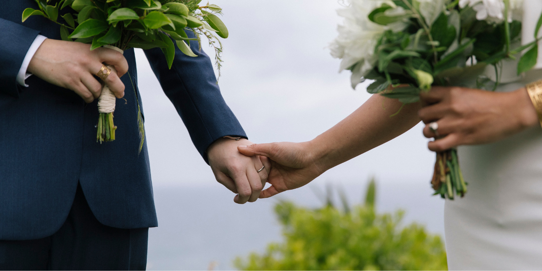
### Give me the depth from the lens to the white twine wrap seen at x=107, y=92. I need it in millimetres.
Its depth is about 934 mm.

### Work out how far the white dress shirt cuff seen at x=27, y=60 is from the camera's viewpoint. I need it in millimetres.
864 mm.

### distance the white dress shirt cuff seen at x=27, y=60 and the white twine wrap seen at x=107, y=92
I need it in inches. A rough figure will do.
They're about 6 in apart.

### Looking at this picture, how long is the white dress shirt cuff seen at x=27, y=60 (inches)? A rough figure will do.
close to 4 in

